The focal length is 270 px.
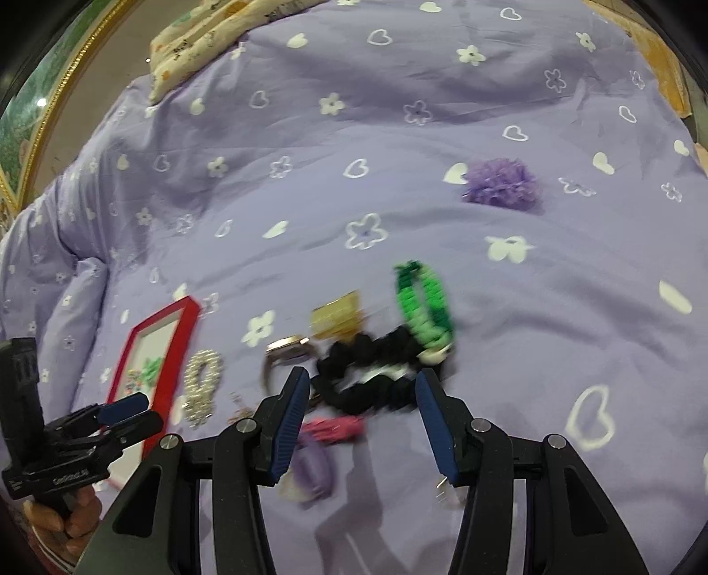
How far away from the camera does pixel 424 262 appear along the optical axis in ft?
0.726

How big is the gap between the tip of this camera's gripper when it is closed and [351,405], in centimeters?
4.1

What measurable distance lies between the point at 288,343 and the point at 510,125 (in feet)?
1.352

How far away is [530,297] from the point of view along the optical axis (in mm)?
159

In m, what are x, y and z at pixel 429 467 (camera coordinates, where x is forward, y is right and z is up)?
(0.130, 0.039, -0.092)

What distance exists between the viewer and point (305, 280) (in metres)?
0.270

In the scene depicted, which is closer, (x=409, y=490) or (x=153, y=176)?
(x=409, y=490)

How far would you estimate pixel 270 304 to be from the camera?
27.3 cm

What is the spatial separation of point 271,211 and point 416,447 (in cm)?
36.5

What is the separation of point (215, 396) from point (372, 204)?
26.7 cm

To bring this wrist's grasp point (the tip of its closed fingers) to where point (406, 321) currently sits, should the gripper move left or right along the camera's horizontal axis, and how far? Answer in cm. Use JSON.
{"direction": "right", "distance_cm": 3.1}

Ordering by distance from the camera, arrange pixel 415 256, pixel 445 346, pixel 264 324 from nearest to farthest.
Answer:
pixel 445 346 < pixel 415 256 < pixel 264 324

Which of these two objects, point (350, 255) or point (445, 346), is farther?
point (350, 255)

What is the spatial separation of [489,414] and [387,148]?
1.173ft

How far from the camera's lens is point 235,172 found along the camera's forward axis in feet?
1.410

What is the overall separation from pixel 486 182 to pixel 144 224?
67.5 cm

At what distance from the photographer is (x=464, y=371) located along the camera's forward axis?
0.158 metres

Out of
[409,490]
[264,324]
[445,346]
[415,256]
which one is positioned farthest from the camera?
[264,324]

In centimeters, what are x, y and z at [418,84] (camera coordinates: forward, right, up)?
(30.0, 8.7, 32.6)

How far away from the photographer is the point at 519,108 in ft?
0.906

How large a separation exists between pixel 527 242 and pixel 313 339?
0.628 ft

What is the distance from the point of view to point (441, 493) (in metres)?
0.117

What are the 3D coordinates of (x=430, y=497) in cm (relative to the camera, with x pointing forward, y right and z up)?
(11.8, 3.9, -10.6)

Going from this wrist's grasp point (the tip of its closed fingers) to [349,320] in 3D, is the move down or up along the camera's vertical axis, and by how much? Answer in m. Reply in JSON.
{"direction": "up", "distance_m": 0.025}

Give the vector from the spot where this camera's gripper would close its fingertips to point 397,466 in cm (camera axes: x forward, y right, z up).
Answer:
(0.8, 2.1, -5.9)

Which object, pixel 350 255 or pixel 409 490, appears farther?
pixel 350 255

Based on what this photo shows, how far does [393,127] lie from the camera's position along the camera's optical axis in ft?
1.163
